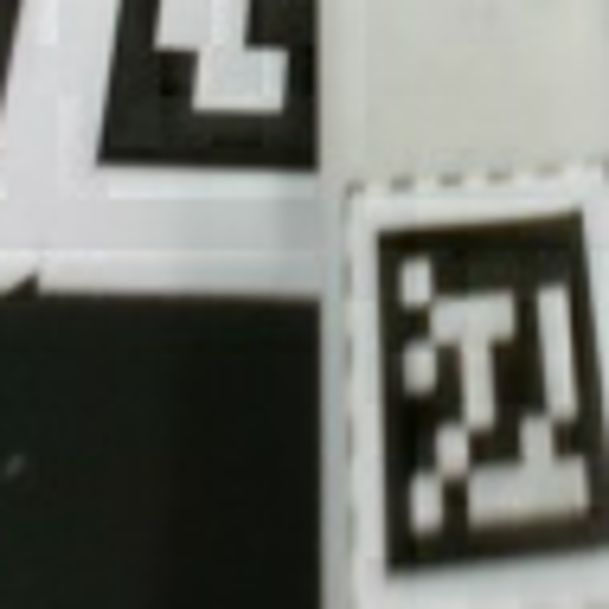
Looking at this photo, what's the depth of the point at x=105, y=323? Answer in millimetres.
128 millimeters

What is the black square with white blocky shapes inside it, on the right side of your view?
A fiducial marker

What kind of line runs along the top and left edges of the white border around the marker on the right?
A dashed dark line runs along those edges.

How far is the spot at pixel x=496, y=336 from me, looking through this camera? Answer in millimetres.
89 millimeters

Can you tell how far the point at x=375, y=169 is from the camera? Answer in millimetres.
96 millimeters

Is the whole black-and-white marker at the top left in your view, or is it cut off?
Cut off

